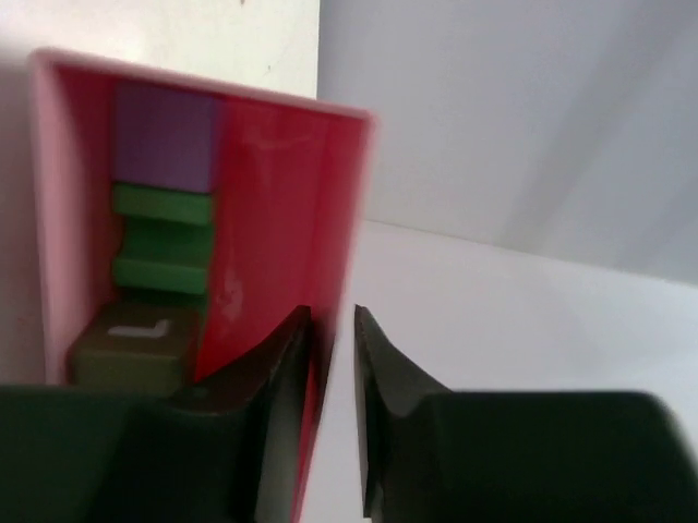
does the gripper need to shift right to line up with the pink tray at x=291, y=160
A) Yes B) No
B
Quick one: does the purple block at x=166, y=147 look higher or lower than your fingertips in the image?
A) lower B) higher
B
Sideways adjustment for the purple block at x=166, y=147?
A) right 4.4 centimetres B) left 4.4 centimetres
B
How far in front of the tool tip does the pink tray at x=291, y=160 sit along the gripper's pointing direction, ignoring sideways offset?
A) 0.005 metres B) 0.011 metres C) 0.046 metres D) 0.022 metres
C
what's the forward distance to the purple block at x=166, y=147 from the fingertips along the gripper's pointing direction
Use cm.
1.7 centimetres
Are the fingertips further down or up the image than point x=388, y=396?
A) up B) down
A
